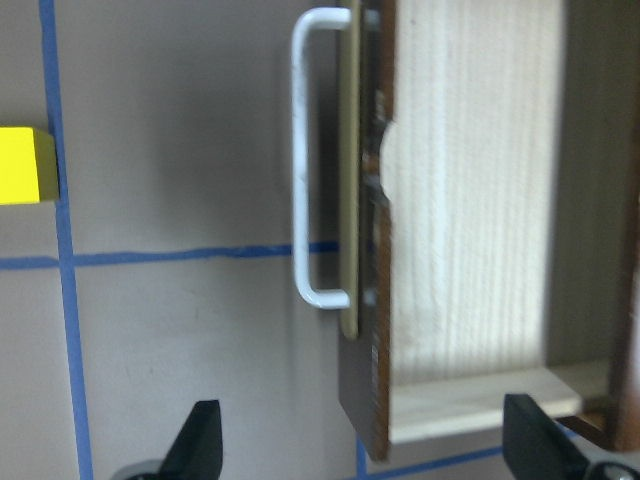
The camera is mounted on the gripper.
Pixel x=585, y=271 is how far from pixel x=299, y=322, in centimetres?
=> about 24.7 cm
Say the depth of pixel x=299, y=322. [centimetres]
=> about 44.1 cm
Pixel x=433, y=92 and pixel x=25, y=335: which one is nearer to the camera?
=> pixel x=433, y=92
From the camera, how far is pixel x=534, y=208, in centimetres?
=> about 36.3 cm
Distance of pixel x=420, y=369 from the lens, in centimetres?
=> about 35.4 cm
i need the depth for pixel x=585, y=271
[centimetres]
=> about 36.1 cm
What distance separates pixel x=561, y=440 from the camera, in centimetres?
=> about 11.6 cm
